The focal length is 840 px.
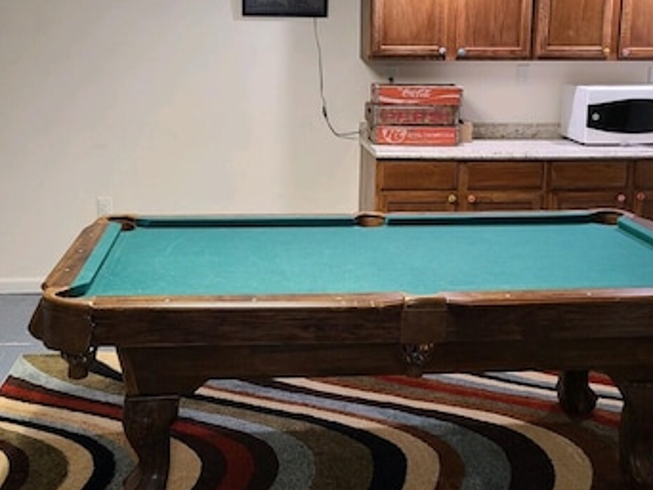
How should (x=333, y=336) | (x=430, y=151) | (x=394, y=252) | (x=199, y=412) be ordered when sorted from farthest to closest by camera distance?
1. (x=430, y=151)
2. (x=199, y=412)
3. (x=394, y=252)
4. (x=333, y=336)

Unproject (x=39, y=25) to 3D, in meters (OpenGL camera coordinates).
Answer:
(-1.62, 1.24, -4.67)

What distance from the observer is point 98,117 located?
483 centimetres

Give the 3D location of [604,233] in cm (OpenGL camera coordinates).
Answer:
(102, 4, -312)

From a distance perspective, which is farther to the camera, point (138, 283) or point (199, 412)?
point (199, 412)

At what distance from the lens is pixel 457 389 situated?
364 centimetres

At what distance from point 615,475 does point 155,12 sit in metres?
3.38

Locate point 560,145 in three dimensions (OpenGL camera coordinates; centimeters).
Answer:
(132, 56, -475)

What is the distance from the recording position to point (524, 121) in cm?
509

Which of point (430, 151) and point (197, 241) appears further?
point (430, 151)

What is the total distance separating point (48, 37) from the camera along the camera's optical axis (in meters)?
4.69

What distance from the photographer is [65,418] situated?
333 cm

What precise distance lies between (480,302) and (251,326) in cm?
62

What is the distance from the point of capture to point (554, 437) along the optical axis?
3.21 m

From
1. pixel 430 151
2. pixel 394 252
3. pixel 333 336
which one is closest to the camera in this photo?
pixel 333 336

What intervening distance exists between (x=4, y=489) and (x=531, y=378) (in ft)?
7.24

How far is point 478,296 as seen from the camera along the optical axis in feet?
7.53

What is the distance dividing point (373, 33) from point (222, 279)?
2454 millimetres

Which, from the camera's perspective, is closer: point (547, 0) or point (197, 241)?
point (197, 241)

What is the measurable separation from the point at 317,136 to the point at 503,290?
2.79 meters

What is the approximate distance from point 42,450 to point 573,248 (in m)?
2.02

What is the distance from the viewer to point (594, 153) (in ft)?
14.9

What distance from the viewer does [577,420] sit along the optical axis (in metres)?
3.36
